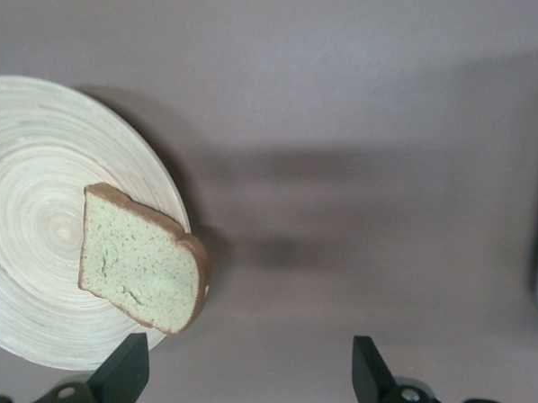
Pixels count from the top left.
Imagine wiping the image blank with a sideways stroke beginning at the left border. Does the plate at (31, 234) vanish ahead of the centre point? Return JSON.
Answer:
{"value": "yes"}
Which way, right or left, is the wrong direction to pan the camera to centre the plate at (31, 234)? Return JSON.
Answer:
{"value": "right"}
